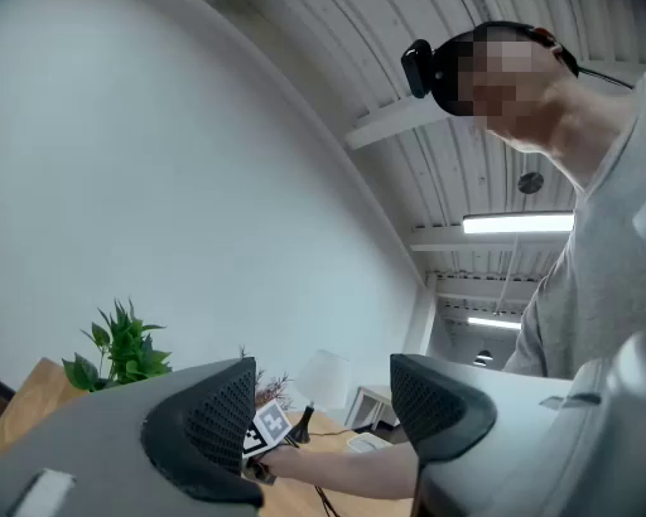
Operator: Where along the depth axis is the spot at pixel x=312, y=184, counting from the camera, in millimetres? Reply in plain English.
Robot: Relative to the camera, the spot at pixel x=312, y=184 sits at a depth of 1442 millimetres.
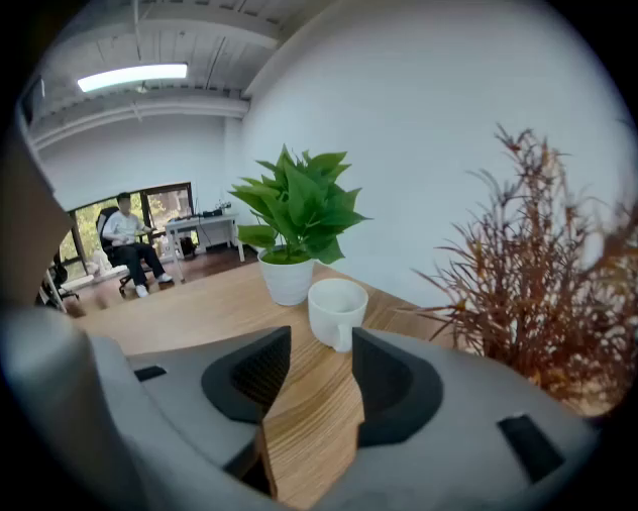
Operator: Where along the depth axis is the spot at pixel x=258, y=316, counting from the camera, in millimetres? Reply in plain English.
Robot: Relative to the camera, the spot at pixel x=258, y=316 sits at a depth of 256 millimetres.
